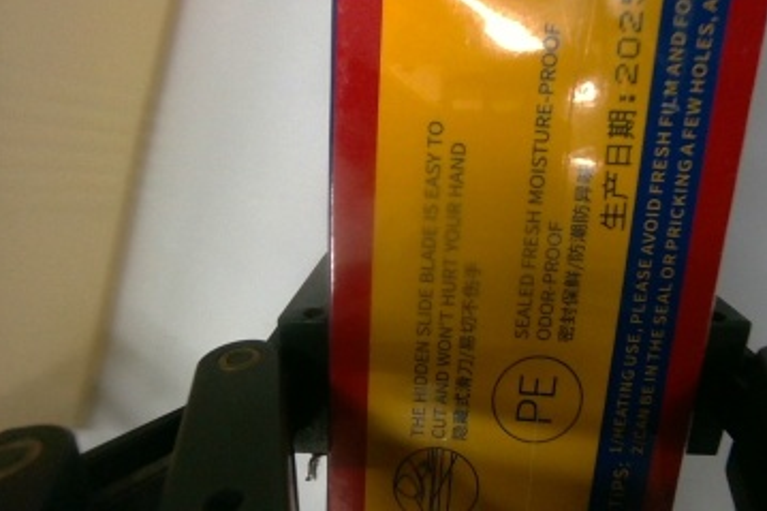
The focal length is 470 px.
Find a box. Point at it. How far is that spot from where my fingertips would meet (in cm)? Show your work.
Where the fingertips would meet: at (480, 281), depth ~ 11.2 cm
Box: at (539, 116), depth ~ 5.7 cm
Ahead = object depth - fingertip depth = 5.7 - 11.2 = -5.5 cm
Right of the fingertips ~ 0.3 cm
Down from the fingertips ~ -2.3 cm
Straight-line distance = sqrt(ahead**2 + right**2 + down**2) = sqrt((-5.5)**2 + 0.3**2 + (-2.3)**2) = 6.0 cm
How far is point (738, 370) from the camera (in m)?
0.070
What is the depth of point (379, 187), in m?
0.061
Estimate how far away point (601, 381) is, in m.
0.064
